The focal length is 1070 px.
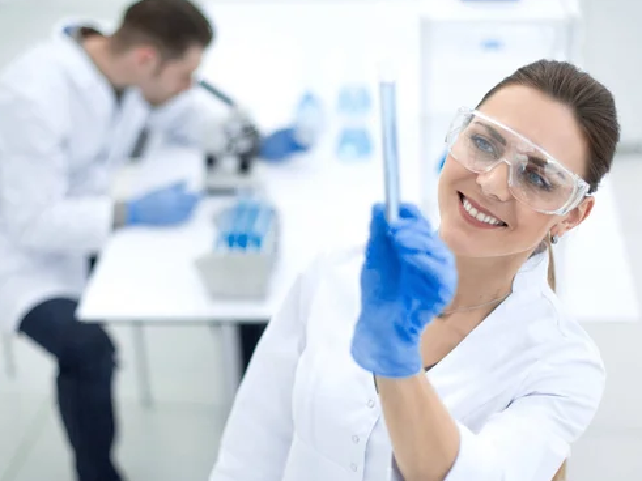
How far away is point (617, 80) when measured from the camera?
154 inches

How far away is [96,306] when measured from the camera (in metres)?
2.26

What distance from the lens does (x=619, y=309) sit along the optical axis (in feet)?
7.23

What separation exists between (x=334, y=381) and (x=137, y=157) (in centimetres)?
166

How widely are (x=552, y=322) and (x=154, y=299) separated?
3.70ft

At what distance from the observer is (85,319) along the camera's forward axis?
2.24 metres

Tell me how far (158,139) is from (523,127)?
1.81m

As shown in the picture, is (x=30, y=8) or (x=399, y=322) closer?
(x=399, y=322)

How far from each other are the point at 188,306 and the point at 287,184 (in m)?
0.56

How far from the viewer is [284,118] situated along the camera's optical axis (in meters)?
2.97

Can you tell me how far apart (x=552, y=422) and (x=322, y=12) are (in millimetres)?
2145

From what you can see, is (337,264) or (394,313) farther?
(337,264)

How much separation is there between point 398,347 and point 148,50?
5.50 ft

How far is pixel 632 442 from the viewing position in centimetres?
279

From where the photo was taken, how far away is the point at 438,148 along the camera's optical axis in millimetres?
2527

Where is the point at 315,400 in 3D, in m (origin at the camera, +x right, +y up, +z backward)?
(-0.01, -0.21, -1.39)

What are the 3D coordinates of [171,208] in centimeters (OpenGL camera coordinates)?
(-35, 7, -250)

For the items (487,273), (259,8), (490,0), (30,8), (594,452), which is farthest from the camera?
(30,8)

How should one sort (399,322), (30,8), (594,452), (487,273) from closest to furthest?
(399,322) < (487,273) < (594,452) < (30,8)

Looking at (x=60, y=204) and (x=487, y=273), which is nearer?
(x=487, y=273)

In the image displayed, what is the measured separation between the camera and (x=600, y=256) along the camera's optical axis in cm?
235

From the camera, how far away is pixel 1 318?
8.31ft

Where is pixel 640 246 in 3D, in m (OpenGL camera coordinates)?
(1.08, -0.02, -3.63)
